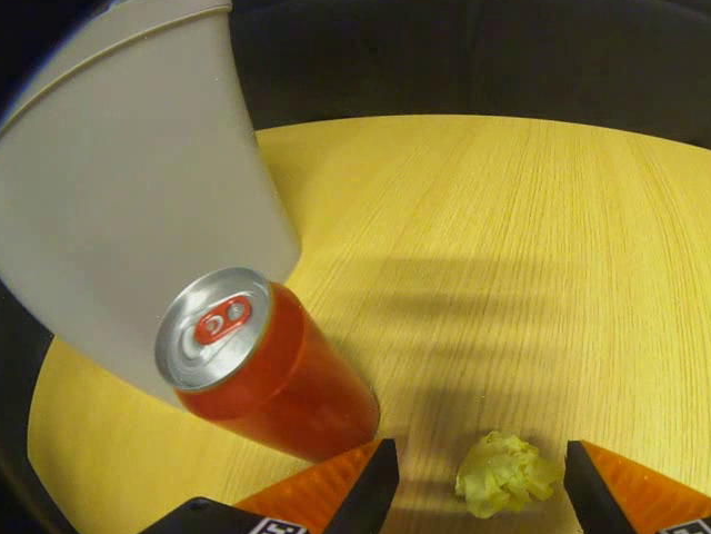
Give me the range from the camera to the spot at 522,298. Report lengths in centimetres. ~19.7 centimetres.
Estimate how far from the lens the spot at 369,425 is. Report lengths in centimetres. ~15.1 centimetres.
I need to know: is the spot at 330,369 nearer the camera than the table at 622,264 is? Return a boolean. True
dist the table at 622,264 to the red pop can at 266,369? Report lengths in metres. ~0.233 metres.
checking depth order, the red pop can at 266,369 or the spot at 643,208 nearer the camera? The red pop can at 266,369.
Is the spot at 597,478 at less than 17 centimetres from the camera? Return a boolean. True
